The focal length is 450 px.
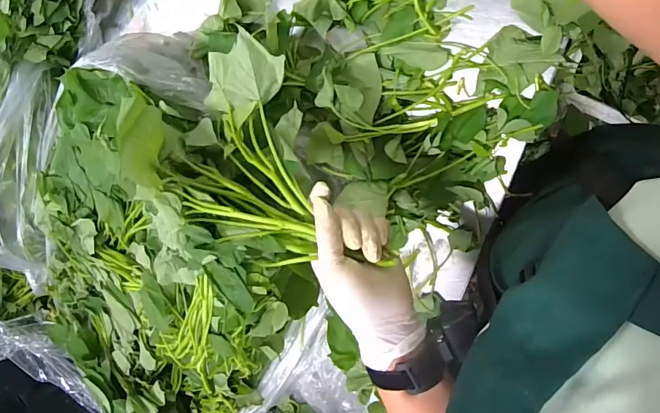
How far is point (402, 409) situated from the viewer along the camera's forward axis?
36.6 cm

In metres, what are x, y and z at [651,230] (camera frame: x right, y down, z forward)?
(0.152, 0.017, 0.176)

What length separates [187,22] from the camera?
62.4 cm

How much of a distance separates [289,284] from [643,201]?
377mm

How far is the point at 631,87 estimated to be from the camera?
811 millimetres

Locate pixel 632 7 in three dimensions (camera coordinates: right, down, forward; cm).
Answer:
(20.6, -13.8, 23.9)

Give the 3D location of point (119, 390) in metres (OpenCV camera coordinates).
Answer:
(-0.373, 0.310, 0.654)

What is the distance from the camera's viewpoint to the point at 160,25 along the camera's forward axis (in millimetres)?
656

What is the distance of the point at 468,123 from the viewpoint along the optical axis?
1.463ft

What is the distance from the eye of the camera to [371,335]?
14.08 inches

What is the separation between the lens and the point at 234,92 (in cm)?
40.6

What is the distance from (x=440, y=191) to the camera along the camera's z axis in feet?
1.611

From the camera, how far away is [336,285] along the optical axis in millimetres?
362

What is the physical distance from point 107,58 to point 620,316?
550mm
